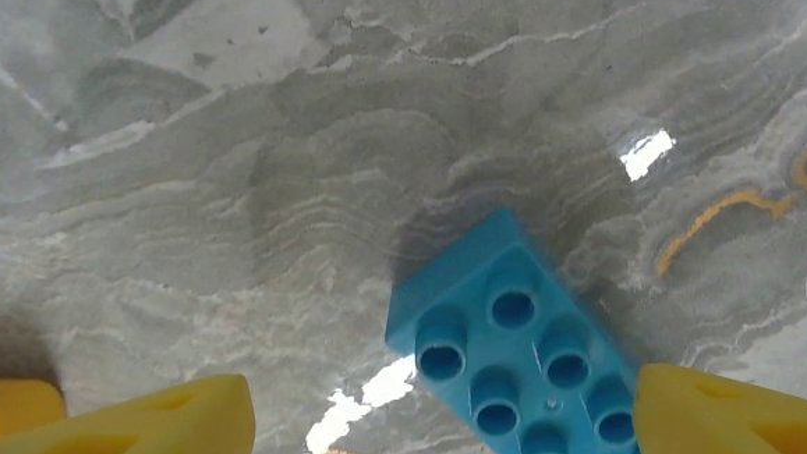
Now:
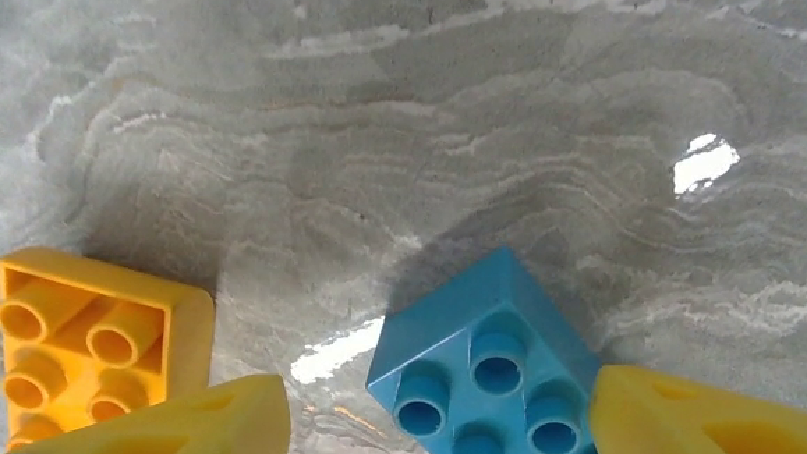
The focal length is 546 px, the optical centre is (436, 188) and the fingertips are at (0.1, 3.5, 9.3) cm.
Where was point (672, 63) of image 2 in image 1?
[374, 104]
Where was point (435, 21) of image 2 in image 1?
[173, 111]
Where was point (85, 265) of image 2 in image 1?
out of view
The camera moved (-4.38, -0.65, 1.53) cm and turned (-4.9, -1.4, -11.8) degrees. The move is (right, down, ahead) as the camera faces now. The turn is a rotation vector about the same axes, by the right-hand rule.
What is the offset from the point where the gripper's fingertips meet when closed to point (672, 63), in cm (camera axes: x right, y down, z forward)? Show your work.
Same point in image 1: (374, 104)
Lens distortion: small
Without the rotation = (374, 104) rotated by (4.9, 1.4, 11.8) degrees = (410, 46)
Parallax in x = 410 - 672 = -262 px
Pixels from centre = 410 - 436 = -26 px
Depth = (focal length × move right - pixels from centre × move ahead) / parallax = (546 × (-4.38) - (-26) × 1.53) / (-262) = (-2391.48 - (-39.78)) / (-262) = -2351.7 / (-262) = 9.0 cm
Right of the camera = (x - centre x) × depth / focal length = (672 - 436) × 9.0 / 546 = 3.9 cm
Down from the camera = (y - centre y) × depth / focal length = (63 - 188) × 9.0 / 546 = -2.1 cm
From the fingertips = (right, down, depth) - fingertips = (3.9, -2.1, 9.0) - (0.1, 3.5, 9.3) = (3.8, -5.6, -0.3) cm
If I closed now, would that point be between the fingertips? no
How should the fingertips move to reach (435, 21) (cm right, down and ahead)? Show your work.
Same point in image 1: (173, 111)
Lens distortion: small
Without the rotation = (173, 111) rotated by (4.9, 1.4, 11.8) degrees = (210, 12)
Parallax in x = 210 - 435 = -225 px
Pixels from centre = 210 - 436 = -226 px
Depth = (focal length × move right - pixels from centre × move ahead) / parallax = (546 × (-4.38) - (-226) × 1.53) / (-225) = (-2391.48 - (-345.78)) / (-225) = -2045.7 / (-225) = 9.1 cm
Right of the camera = (x - centre x) × depth / focal length = (435 - 436) × 9.1 / 546 = 0.0 cm
Down from the camera = (y - centre y) × depth / focal length = (21 - 188) × 9.1 / 546 = -2.8 cm
From the fingertips = (right, down, depth) - fingertips = (0.0, -2.8, 9.1) - (0.1, 3.5, 9.3) = (-0.1, -6.3, -0.2) cm
If I closed now, would that point be between the fingertips? no
